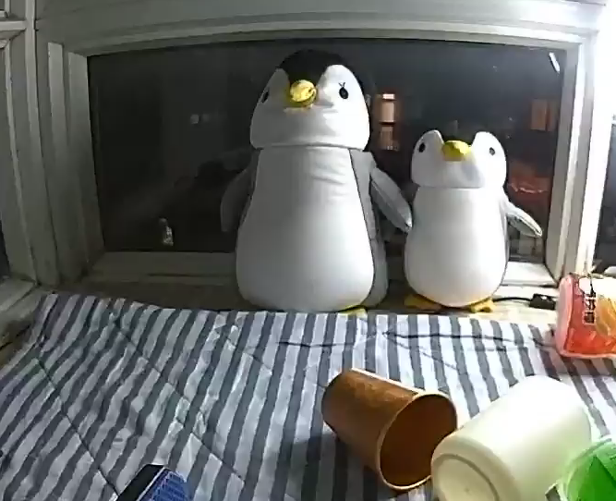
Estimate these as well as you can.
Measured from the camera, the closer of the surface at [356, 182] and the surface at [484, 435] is the surface at [484, 435].
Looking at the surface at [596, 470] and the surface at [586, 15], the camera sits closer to the surface at [596, 470].
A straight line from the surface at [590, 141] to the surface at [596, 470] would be 459mm long.
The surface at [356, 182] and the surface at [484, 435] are 354mm apart.
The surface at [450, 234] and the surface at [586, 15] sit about 310mm from each other.
